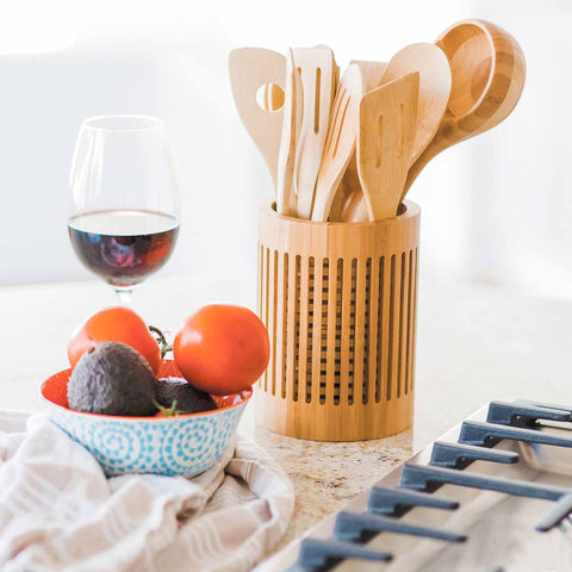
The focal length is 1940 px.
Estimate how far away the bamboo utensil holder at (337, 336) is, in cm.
148.5
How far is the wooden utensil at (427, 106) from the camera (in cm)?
145.4
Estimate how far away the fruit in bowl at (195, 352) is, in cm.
135.2
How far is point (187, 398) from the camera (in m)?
1.359
